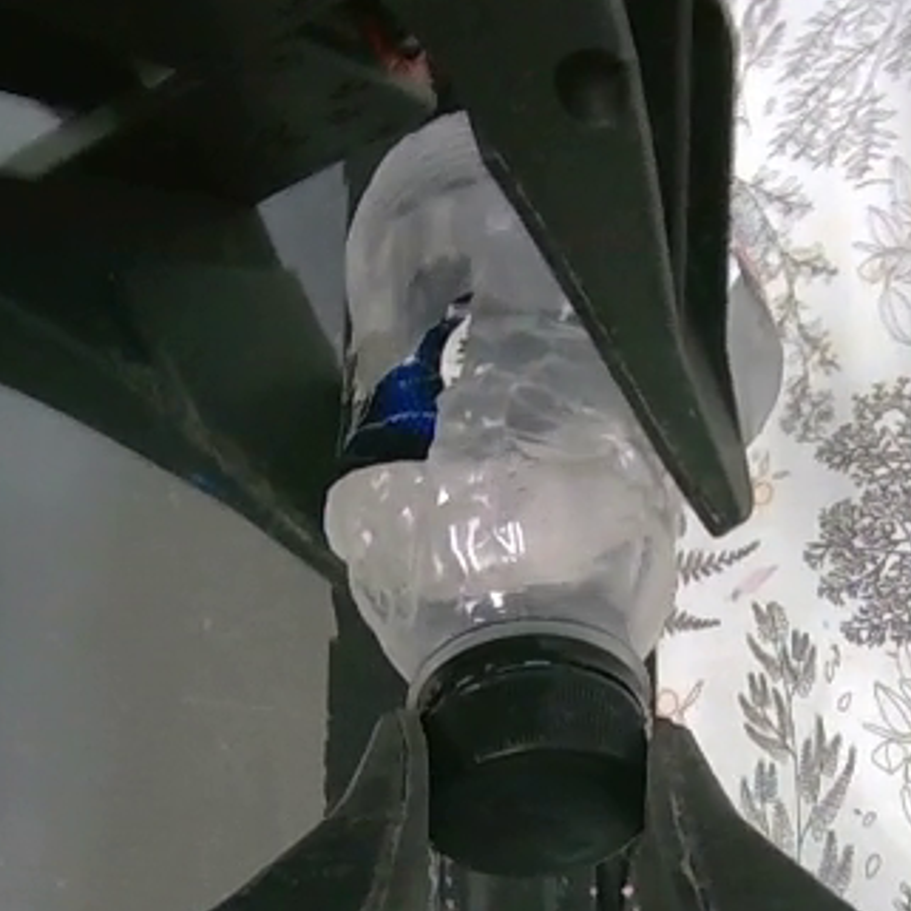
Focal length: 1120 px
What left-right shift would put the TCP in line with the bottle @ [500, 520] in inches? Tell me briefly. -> Estimate: 0.3 inches to the left.
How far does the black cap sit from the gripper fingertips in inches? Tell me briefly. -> roughly 0.6 inches
